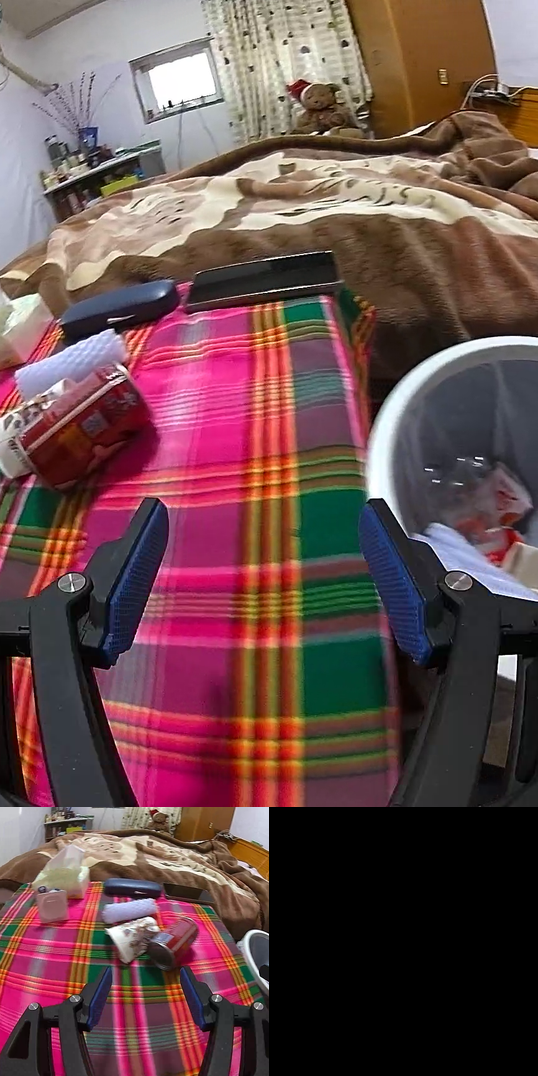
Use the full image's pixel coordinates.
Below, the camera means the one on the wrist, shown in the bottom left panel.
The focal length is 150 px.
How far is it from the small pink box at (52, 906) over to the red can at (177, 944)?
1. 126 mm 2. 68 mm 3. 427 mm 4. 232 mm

4.

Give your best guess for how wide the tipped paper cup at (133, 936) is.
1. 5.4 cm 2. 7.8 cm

1.

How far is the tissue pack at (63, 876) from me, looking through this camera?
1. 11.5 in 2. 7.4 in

1.

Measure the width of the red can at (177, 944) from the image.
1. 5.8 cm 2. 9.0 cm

2.

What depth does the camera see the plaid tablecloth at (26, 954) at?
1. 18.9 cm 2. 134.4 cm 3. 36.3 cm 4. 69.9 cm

1.

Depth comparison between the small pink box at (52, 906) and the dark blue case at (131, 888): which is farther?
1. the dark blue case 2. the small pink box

1.

